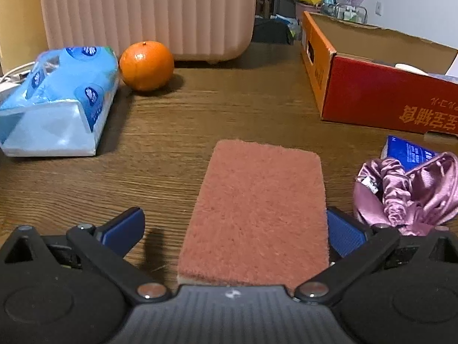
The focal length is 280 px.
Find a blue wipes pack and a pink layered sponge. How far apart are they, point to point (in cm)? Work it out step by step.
Blue wipes pack: at (57, 113), depth ≈ 18.4 cm
Pink layered sponge: at (257, 229), depth ≈ 12.9 cm
Gap across the image ≈ 16.1 cm
Depth gap = 18.4 − 12.9 = 5.5 cm
Total distance = √(gap across the image² + depth gap²) = √(16.1² + 5.5²) = 17.0 cm
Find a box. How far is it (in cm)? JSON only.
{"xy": [358, 86], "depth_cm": 24.1}
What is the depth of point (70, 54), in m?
0.24
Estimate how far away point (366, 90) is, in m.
0.24
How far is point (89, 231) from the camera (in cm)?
9.4
